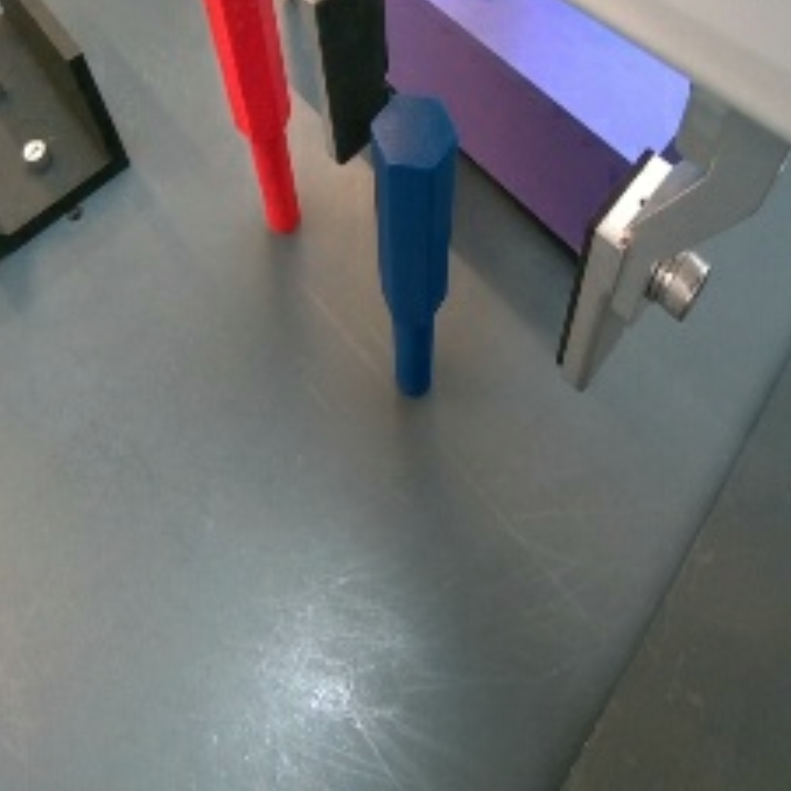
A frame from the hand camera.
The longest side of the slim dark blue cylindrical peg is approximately 96 mm.
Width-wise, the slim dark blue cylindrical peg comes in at 19 mm.
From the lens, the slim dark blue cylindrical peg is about 139 mm away.
